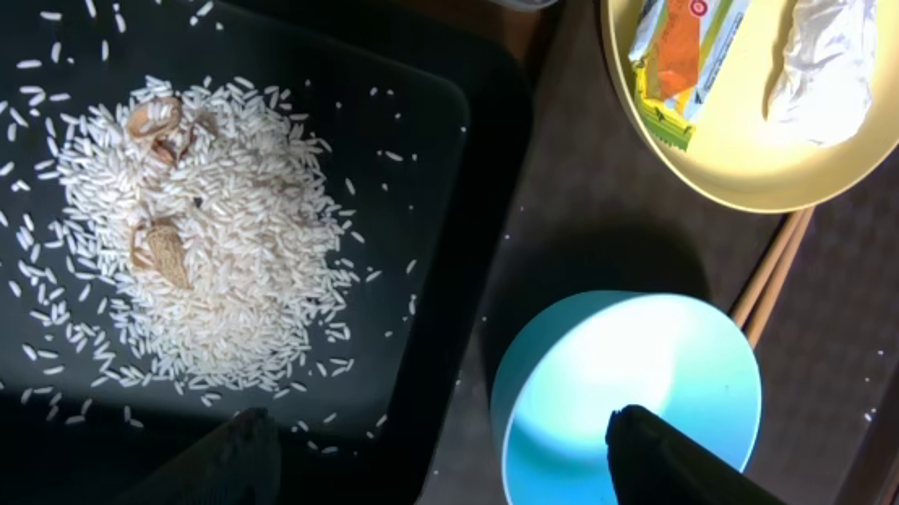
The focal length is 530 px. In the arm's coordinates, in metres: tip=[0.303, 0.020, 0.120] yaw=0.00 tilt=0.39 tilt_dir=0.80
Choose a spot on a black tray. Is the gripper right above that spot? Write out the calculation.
Black tray: pixel (8, 465)
Going straight down, the gripper lands at: (351, 275)
Offset right in the picture ≈ -0.120 m
Offset up in the picture ≈ -0.057 m
Picture right, in the arm's axes = (cos(yaw), sin(yaw)) = (cos(0.00), sin(0.00)) = (1.000, 0.000)
Picture up, in the arm's axes = (-sin(yaw), cos(yaw)) = (0.000, 1.000)
Move = offset right × picture right + offset up × picture up = -0.120 × (1.000, 0.000) + (-0.057) × (0.000, 1.000) = (-0.120, -0.057) m
New position = tip + move = (0.303, 0.020) + (-0.120, -0.057) = (0.183, -0.037) m
Length of the move = √((-0.120)² + (-0.057)²) = 0.133 m
Lined up (within 0.02 m)? 0.133 ≥ 0.02, so no
